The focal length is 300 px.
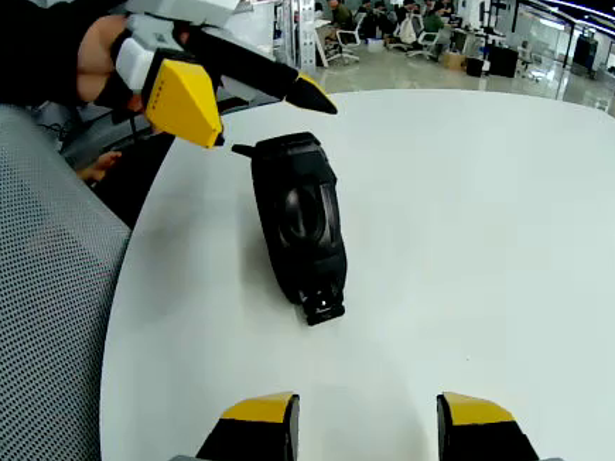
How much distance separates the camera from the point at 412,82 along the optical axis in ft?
9.163

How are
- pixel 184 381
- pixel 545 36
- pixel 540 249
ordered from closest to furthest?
pixel 184 381, pixel 540 249, pixel 545 36

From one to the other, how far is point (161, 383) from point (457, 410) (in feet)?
0.547

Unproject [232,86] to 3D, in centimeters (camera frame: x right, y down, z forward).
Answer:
(-6.1, -11.1, 21.0)

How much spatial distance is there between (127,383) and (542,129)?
629 mm

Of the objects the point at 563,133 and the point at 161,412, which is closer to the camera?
the point at 161,412

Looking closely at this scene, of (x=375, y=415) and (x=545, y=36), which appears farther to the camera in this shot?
(x=545, y=36)

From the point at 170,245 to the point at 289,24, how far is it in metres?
1.470

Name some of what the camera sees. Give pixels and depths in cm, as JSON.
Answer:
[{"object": "tape", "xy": [303, 226], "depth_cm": 16.8}]

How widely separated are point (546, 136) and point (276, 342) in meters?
0.496

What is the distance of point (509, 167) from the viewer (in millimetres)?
286

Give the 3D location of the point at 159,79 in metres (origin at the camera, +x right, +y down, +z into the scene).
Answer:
(-0.060, -0.059, 0.096)

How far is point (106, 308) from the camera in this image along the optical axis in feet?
0.734

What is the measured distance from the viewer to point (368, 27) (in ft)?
13.320

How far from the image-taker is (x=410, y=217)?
0.778 ft

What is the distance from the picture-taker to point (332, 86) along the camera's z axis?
280.6 cm

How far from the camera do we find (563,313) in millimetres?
146

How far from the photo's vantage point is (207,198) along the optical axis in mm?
295
